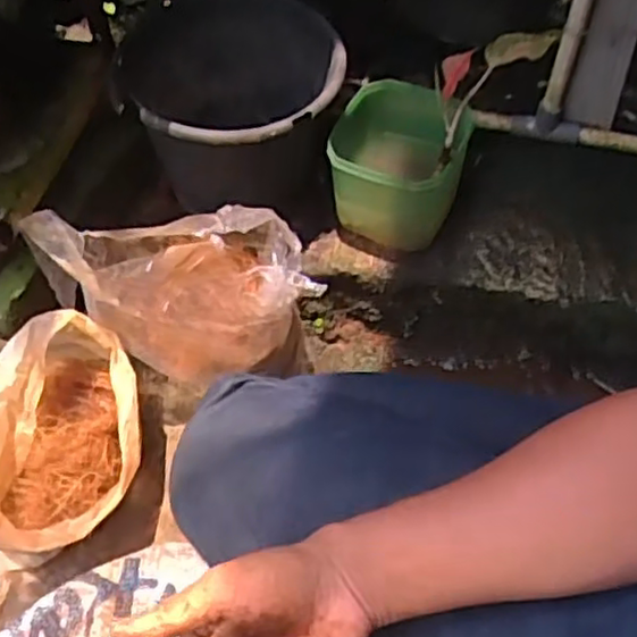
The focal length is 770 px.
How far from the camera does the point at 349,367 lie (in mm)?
1110

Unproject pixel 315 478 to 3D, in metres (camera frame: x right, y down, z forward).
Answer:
(-0.003, 0.118, 0.575)

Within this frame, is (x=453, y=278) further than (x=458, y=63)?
Yes

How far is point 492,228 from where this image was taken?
105.8 centimetres

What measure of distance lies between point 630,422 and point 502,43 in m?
0.694

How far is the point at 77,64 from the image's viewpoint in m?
1.062

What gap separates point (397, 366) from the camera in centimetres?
112.4

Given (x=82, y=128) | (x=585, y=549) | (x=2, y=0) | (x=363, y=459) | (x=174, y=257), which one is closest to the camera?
(x=585, y=549)

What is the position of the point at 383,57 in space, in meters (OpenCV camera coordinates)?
(0.100, -0.405, 1.196)

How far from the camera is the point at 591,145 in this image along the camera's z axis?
1045 millimetres

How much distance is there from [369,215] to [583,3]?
0.342 meters

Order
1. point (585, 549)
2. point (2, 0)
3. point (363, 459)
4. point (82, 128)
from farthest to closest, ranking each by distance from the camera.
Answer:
point (82, 128) → point (2, 0) → point (363, 459) → point (585, 549)

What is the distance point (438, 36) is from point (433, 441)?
2.714 ft

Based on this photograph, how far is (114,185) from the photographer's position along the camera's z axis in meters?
1.043

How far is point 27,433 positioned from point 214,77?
0.642 metres

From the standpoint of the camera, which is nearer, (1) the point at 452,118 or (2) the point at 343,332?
(1) the point at 452,118

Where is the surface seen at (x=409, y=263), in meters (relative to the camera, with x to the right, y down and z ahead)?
(0.122, -0.074, 1.054)

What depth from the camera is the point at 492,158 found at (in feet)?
3.476

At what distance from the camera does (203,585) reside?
418 millimetres

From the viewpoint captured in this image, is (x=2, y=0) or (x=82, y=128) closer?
(x=2, y=0)

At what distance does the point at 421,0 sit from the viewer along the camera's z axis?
1201 millimetres

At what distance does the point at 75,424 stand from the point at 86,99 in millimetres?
512

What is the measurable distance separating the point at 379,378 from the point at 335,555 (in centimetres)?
24.3
